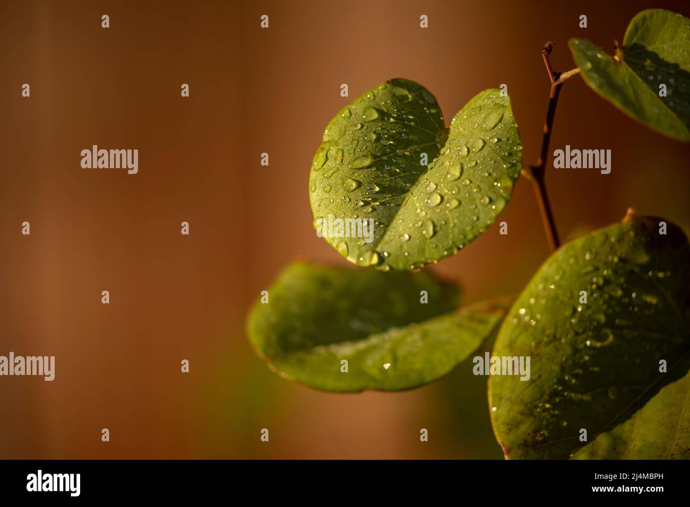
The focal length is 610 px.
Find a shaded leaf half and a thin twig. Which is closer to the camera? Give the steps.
Shaded leaf half: pixel (366, 328), depth ≈ 17.1 cm
Thin twig: pixel (543, 153), depth ≈ 12.9 cm
Comparison: 12.9 < 17.1
Closer: thin twig
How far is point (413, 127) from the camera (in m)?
0.119
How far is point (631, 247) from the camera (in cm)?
12.2
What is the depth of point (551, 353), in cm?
12.2
